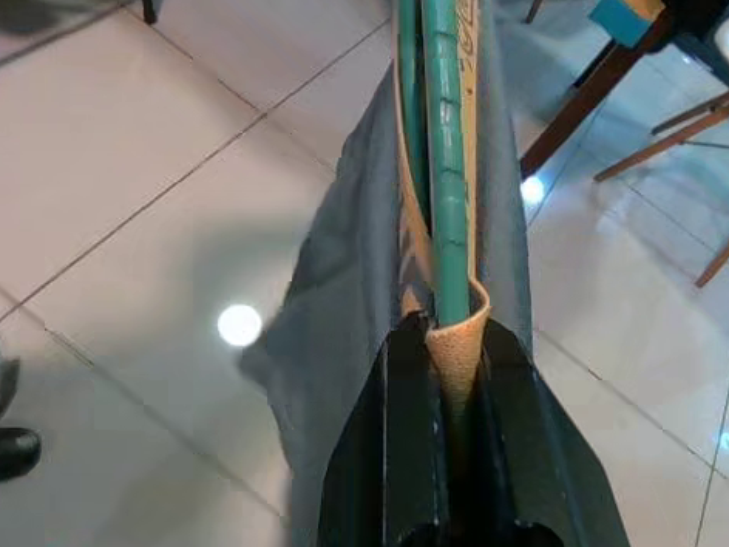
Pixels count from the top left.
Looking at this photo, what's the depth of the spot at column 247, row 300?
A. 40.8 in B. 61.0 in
A
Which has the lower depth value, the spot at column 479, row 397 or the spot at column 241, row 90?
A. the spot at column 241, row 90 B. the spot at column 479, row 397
B
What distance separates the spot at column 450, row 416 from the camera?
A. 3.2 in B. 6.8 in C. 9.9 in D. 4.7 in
A
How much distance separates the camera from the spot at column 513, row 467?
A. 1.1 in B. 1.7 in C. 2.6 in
C
